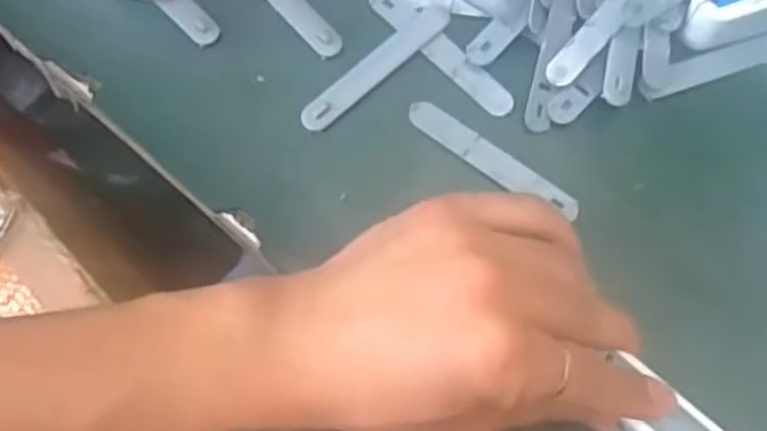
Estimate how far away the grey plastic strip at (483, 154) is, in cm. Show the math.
Edges: (410, 107), (576, 219)
Actual span ≈ 9.8 cm
Span in pixels = √((576 - 410)² + (219 - 107)²) = 200 px
Focal length ≈ 760 px
Distance from the camera = focal length × actual span / span in pixels = 760 × 9.8 / 200 = 37.2 cm
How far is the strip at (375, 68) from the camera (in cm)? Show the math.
Edges: (305, 127), (444, 9)
Actual span ≈ 9.3 cm
Span in pixels = √((444 - 305)² + (127 - 9)²) = 182 px
Distance from the camera = focal length × actual span / span in pixels = 760 × 9.3 / 182 = 38.8 cm
